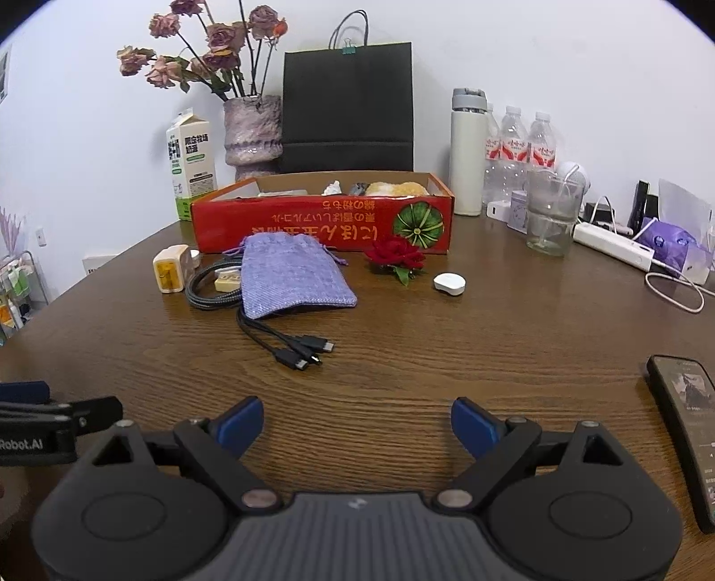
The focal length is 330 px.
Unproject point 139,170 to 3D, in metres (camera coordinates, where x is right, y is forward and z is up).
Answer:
(-0.651, 0.746, 0.447)

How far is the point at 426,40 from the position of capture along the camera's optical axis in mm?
489

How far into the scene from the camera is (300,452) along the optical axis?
159 millimetres

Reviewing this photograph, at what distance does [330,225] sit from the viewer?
0.369 meters

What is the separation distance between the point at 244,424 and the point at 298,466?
0.054m

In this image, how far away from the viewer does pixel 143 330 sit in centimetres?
25.6

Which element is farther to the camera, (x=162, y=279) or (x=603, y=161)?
(x=603, y=161)

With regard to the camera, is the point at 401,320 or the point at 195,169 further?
the point at 195,169

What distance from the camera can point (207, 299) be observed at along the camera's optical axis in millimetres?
276

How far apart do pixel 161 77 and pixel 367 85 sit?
1.272 feet

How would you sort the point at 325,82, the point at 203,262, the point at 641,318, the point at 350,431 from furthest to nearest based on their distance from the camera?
1. the point at 325,82
2. the point at 203,262
3. the point at 641,318
4. the point at 350,431

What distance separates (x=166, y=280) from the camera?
0.304 meters

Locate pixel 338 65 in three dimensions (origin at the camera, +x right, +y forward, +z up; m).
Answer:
(-0.040, 0.479, 0.473)

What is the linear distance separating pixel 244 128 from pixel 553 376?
65.0cm

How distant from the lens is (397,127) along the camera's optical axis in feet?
1.693

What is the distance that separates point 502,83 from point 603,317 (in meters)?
0.550

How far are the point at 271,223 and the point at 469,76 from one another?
529mm

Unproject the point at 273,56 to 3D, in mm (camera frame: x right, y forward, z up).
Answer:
(-192, 545, 592)

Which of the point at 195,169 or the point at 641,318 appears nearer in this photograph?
the point at 641,318

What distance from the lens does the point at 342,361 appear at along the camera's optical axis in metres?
0.220

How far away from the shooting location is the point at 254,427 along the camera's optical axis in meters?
0.122

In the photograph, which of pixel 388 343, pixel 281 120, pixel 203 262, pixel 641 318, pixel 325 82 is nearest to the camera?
pixel 388 343

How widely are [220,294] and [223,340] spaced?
3.22 inches
